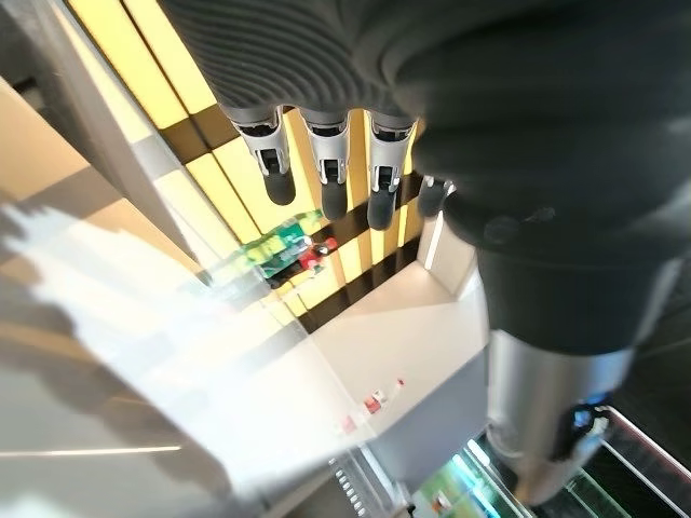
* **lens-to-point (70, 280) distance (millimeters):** 217
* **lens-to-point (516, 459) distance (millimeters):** 115
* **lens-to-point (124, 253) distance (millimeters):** 270
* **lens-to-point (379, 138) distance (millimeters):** 152
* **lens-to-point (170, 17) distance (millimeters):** 74
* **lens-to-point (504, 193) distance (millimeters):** 63
